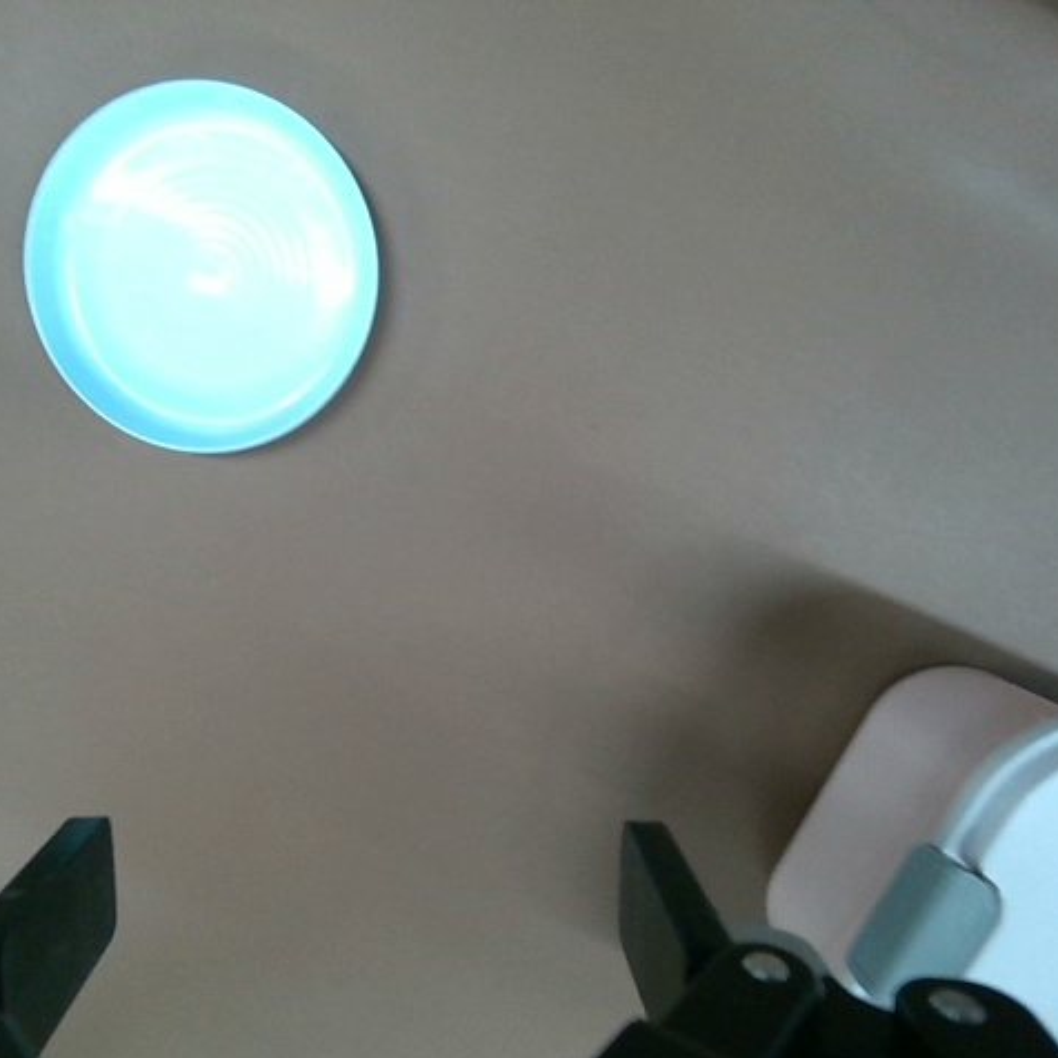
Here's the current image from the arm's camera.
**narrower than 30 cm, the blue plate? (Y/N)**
Y

